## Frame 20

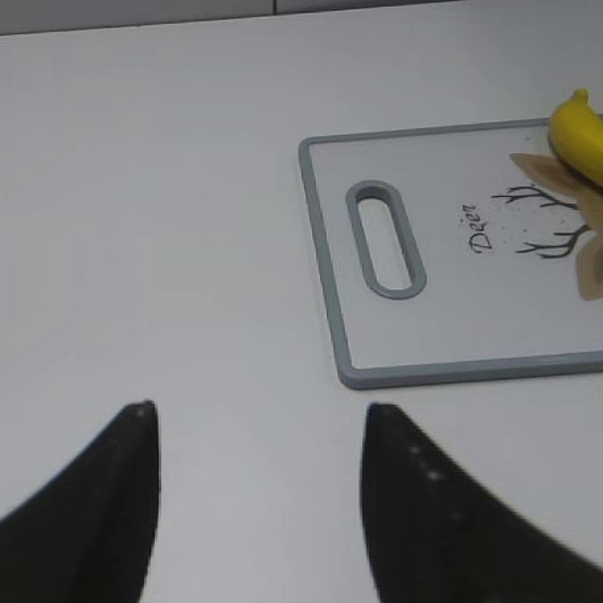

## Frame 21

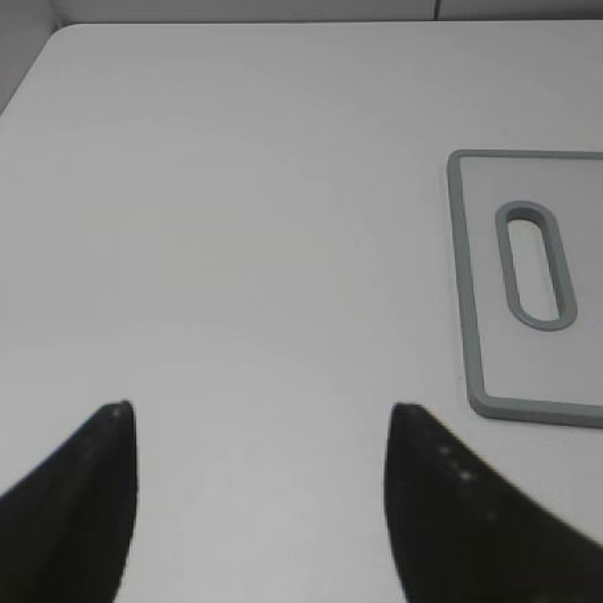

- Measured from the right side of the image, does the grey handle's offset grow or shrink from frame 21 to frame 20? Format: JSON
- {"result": "grow"}
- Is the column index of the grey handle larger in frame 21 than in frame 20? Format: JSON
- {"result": "yes"}
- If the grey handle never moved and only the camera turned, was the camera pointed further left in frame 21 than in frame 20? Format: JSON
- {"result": "yes"}
